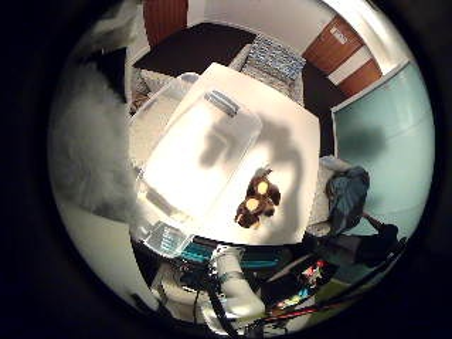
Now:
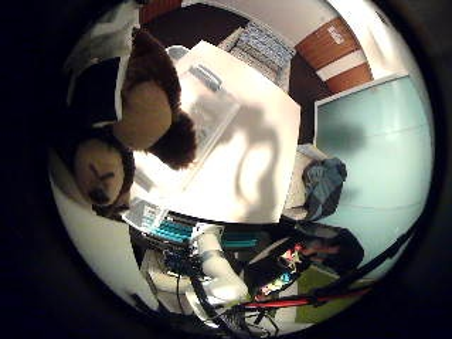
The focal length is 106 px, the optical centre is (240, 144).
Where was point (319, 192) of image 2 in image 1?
[343, 204]
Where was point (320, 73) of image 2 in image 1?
[332, 77]
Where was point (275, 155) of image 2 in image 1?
[298, 175]
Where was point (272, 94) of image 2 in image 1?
[290, 110]
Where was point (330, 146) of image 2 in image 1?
[351, 153]
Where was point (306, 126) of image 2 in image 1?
[326, 137]
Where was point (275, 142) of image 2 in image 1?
[297, 162]
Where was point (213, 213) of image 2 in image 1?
[236, 237]
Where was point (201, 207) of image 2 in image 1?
[224, 231]
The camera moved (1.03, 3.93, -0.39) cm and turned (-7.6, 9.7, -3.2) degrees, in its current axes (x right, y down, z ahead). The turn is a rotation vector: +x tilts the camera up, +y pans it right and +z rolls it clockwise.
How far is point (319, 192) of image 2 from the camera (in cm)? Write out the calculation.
Same point in image 1: (343, 204)
Lens distortion: too large to triangulate
Depth: about 106.8 cm
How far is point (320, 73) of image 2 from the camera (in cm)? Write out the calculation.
Same point in image 1: (332, 77)
Lens distortion: too large to triangulate
Depth: about 310.1 cm
